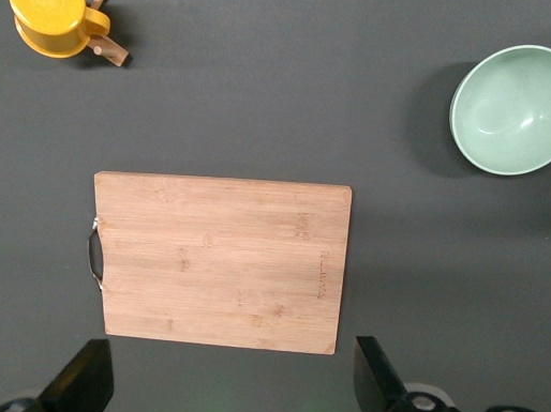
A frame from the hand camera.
How wide is the wooden cutting board located at <216, 261> from the gripper's point of view?

My estimate is 32.4 cm.

camera to the wooden cutting board located at <216, 261> distance pls

Close to 55.2 cm.

